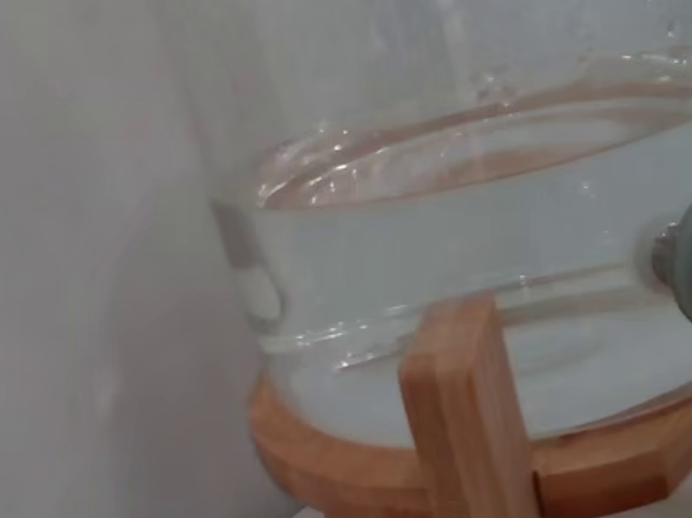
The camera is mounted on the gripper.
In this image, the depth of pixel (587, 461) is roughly 21.4 cm.
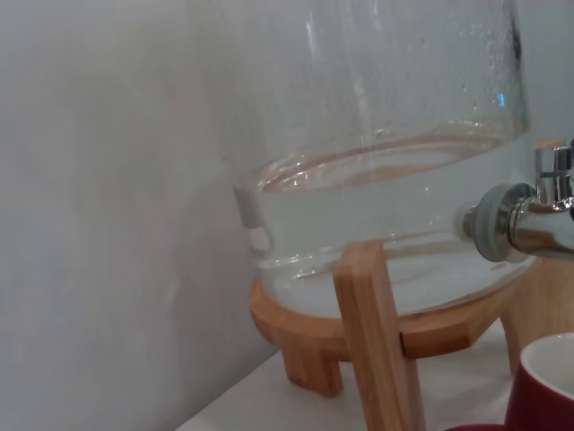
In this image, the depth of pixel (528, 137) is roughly 24.0 cm.
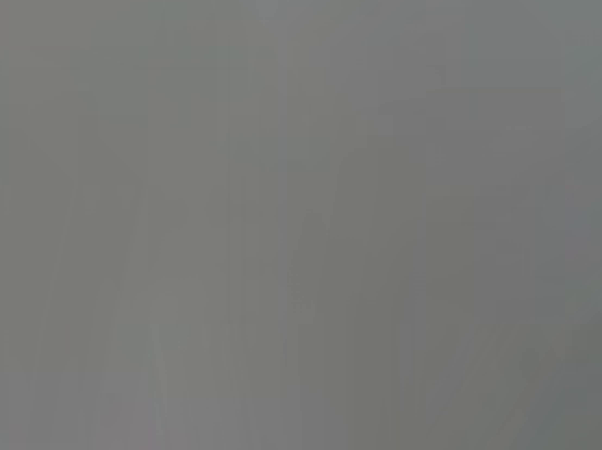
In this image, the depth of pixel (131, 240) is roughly 43.7 cm.
